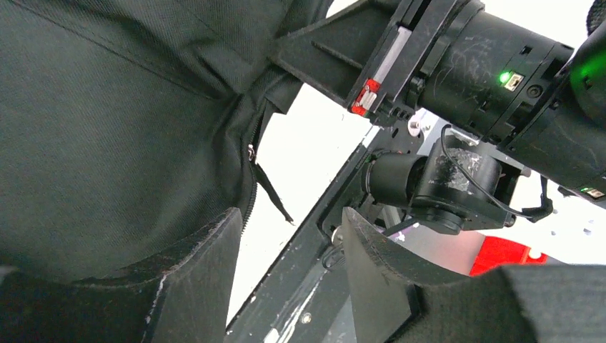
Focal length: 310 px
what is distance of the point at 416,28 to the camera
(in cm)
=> about 14.7 centimetres
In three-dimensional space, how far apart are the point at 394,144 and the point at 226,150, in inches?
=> about 9.8 inches
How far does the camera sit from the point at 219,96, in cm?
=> about 20.0 centimetres
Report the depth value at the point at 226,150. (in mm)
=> about 216 millimetres
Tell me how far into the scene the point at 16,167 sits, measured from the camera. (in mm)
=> about 145 millimetres
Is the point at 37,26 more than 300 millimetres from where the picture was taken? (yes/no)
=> no
